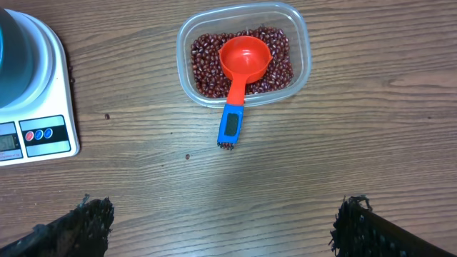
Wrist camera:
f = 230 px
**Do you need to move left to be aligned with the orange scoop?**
No

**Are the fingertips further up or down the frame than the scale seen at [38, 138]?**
Down

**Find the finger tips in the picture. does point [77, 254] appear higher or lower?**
Lower

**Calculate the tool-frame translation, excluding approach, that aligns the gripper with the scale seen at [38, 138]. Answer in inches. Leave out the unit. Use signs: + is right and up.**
(-11.0, -3.3)

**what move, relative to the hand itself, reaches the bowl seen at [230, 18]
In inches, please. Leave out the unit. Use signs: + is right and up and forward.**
(0.2, 2.9, 9.7)

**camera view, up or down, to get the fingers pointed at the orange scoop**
up

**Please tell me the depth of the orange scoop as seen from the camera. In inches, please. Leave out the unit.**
12.5

